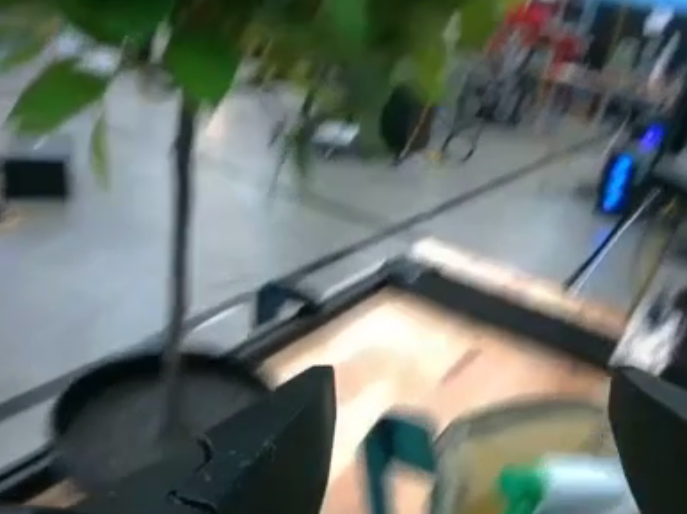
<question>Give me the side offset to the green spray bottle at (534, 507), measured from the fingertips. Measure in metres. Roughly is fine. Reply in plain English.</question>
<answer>The sideways correction needed to align the end effector with the green spray bottle at (534, 507) is 0.03 m to the right.</answer>
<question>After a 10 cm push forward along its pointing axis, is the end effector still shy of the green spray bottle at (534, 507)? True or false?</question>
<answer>false</answer>
